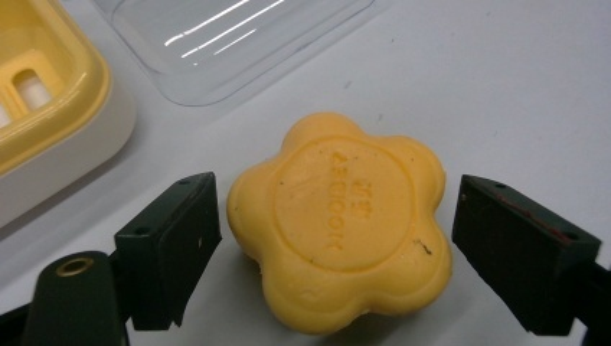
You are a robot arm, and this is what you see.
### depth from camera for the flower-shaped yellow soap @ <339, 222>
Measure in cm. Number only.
7.8

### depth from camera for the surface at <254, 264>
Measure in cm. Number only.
10.8

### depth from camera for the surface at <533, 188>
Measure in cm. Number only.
11.8

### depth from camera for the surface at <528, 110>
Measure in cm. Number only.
13.3

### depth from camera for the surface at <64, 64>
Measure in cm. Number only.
13.0

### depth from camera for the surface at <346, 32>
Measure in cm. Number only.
15.5

